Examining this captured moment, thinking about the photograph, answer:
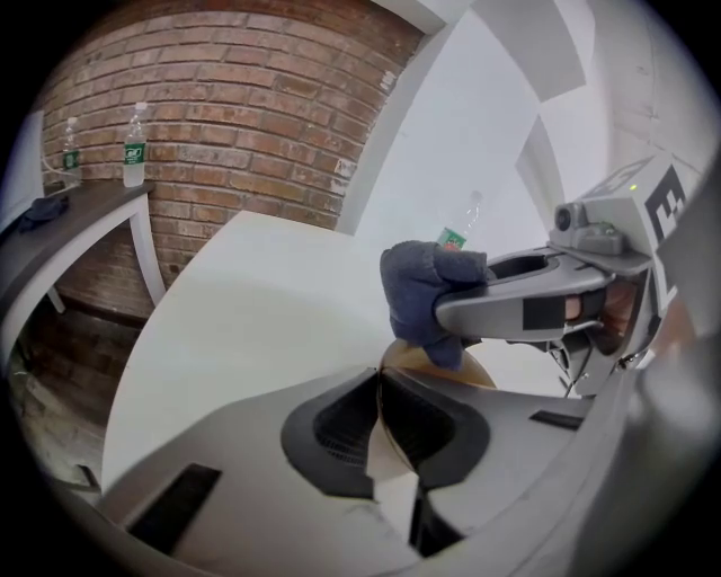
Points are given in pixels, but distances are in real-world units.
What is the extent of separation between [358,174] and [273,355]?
49.2 centimetres

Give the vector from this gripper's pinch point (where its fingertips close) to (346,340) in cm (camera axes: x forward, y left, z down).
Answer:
(5.3, 2.9, 0.2)

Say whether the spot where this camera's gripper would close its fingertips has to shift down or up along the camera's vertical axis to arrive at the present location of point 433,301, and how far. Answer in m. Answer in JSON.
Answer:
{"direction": "up", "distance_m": 0.044}

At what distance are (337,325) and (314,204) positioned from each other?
0.451 metres

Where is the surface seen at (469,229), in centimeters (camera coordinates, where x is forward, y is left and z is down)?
(35.0, -23.4, -12.9)

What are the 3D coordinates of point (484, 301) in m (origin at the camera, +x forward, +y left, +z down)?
(0.078, -0.061, 0.009)

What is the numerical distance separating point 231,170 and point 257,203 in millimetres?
121

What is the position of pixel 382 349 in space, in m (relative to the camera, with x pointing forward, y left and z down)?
(0.172, -0.015, 0.069)

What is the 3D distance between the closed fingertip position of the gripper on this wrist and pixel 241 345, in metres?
0.108

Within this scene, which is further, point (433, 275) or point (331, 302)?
point (331, 302)

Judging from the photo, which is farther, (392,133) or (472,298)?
(392,133)

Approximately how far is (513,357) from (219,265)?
1.654ft

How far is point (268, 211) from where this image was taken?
45.2cm

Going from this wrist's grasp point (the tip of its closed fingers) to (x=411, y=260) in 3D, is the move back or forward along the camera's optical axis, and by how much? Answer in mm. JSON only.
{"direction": "back", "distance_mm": 21}

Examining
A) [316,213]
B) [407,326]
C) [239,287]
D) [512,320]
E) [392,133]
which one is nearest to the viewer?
[512,320]

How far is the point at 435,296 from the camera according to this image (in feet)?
0.310

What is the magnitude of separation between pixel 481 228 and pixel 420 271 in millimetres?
581

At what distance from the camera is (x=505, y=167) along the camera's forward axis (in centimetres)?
38.0

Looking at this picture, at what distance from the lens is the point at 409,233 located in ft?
1.430

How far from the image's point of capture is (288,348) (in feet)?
0.430

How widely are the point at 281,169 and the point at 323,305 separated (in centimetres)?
44.9

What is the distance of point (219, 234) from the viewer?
0.198 meters

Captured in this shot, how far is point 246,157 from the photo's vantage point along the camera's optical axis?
33.7 cm

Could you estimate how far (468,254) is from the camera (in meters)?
0.080

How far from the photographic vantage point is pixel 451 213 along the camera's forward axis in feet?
1.414

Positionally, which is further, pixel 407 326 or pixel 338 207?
pixel 338 207

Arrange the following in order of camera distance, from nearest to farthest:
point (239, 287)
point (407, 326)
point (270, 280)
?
point (407, 326) → point (239, 287) → point (270, 280)
